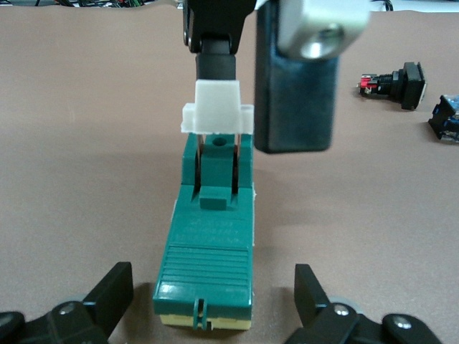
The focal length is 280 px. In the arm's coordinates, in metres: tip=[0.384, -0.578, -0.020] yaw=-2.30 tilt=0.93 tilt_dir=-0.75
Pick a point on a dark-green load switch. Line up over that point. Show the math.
Dark-green load switch: pixel (209, 247)
Where the gripper would land: (214, 280)
Offset right in the picture ≈ -0.002 m
Offset up in the picture ≈ -0.003 m
Picture right, in the arm's axes = (cos(yaw), sin(yaw)) = (cos(-2.30), sin(-2.30)) = (-0.666, -0.746)
Picture up, in the arm's axes = (-sin(yaw), cos(yaw)) = (0.746, -0.666)
Move = offset right · picture right + offset up · picture up = -0.002 · (-0.666, -0.746) + (-0.003) · (0.746, -0.666) = (-0.001, 0.003) m
New position = tip + move = (0.384, -0.578) + (-0.001, 0.003) = (0.383, -0.575) m
Length of the move = √((-0.001)² + 0.003²) = 0.003 m
Lined up before the move (within 0.02 m)? 0.003 < 0.02, so yes
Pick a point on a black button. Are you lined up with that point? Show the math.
Black button: pixel (394, 80)
Where the gripper would land: (214, 280)
Offset right in the picture ≈ 0.189 m
Offset up in the picture ≈ 0.209 m
Picture right, in the arm's axes = (cos(yaw), sin(yaw)) = (cos(-2.30), sin(-2.30)) = (-0.666, -0.746)
Picture up, in the arm's axes = (-sin(yaw), cos(yaw)) = (0.746, -0.666)
Move = offset right · picture right + offset up · picture up = 0.189 · (-0.666, -0.746) + 0.209 · (0.746, -0.666) = (0.030, -0.280) m
New position = tip + move = (0.384, -0.578) + (0.030, -0.280) = (0.414, -0.858) m
Length of the move = √(0.030² + (-0.280)²) = 0.282 m
Lined up (within 0.02 m)? 0.282 ≥ 0.02, so no
